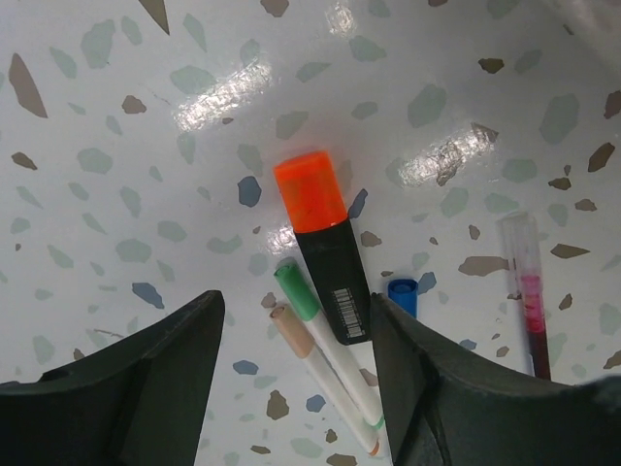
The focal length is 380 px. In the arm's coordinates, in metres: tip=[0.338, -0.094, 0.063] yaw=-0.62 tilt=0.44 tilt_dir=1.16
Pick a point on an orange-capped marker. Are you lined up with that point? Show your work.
Orange-capped marker: pixel (317, 247)
Going straight down, the gripper lands at: (306, 255)
Offset right in the picture ≈ 0.005 m
Offset up in the picture ≈ 0.006 m
Picture right, in the arm's axes = (cos(yaw), sin(yaw)) = (cos(-0.62), sin(-0.62)) = (0.814, -0.581)
Picture up, in the arm's axes = (-sin(yaw), cos(yaw)) = (0.581, 0.814)
Move = offset right · picture right + offset up · picture up = 0.005 · (0.814, -0.581) + 0.006 · (0.581, 0.814) = (0.008, 0.002) m
Goal = tip + move = (0.338, -0.094) + (0.008, 0.002) = (0.346, -0.092) m
Length of the move = √(0.008² + 0.002²) = 0.008 m
Lined up (within 0.02 m)? 0.008 < 0.02, so yes
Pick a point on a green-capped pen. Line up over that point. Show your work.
Green-capped pen: pixel (314, 325)
Going straight down, the gripper lands at: (306, 255)
Offset right in the picture ≈ 0.005 m
Offset up in the picture ≈ -0.046 m
Picture right, in the arm's axes = (cos(yaw), sin(yaw)) = (cos(-0.62), sin(-0.62)) = (0.814, -0.581)
Picture up, in the arm's axes = (-sin(yaw), cos(yaw)) = (0.581, 0.814)
Move = offset right · picture right + offset up · picture up = 0.005 · (0.814, -0.581) + (-0.046) · (0.581, 0.814) = (-0.023, -0.040) m
Goal = tip + move = (0.338, -0.094) + (-0.023, -0.040) = (0.315, -0.134) m
Length of the move = √((-0.023)² + (-0.040)²) = 0.046 m
Lined up to begin with (within 0.02 m)? 0.046 ≥ 0.02, so no
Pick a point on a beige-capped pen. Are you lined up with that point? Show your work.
Beige-capped pen: pixel (309, 360)
Going straight down, the gripper lands at: (306, 255)
Offset right in the picture ≈ 0.001 m
Offset up in the picture ≈ -0.069 m
Picture right, in the arm's axes = (cos(yaw), sin(yaw)) = (cos(-0.62), sin(-0.62)) = (0.814, -0.581)
Picture up, in the arm's axes = (-sin(yaw), cos(yaw)) = (0.581, 0.814)
Move = offset right · picture right + offset up · picture up = 0.001 · (0.814, -0.581) + (-0.069) · (0.581, 0.814) = (-0.039, -0.057) m
Goal = tip + move = (0.338, -0.094) + (-0.039, -0.057) = (0.299, -0.151) m
Length of the move = √((-0.039)² + (-0.057)²) = 0.069 m
Lined up (within 0.02 m)? 0.069 ≥ 0.02, so no
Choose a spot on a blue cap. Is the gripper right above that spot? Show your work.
Blue cap: pixel (402, 294)
Going straight down, the gripper lands at: (306, 255)
Offset right in the picture ≈ 0.048 m
Offset up in the picture ≈ -0.020 m
Picture right, in the arm's axes = (cos(yaw), sin(yaw)) = (cos(-0.62), sin(-0.62)) = (0.814, -0.581)
Picture up, in the arm's axes = (-sin(yaw), cos(yaw)) = (0.581, 0.814)
Move = offset right · picture right + offset up · picture up = 0.048 · (0.814, -0.581) + (-0.020) · (0.581, 0.814) = (0.027, -0.044) m
Goal = tip + move = (0.338, -0.094) + (0.027, -0.044) = (0.365, -0.138) m
Length of the move = √(0.027² + (-0.044)²) = 0.052 m
Lined up (within 0.02 m)? 0.052 ≥ 0.02, so no
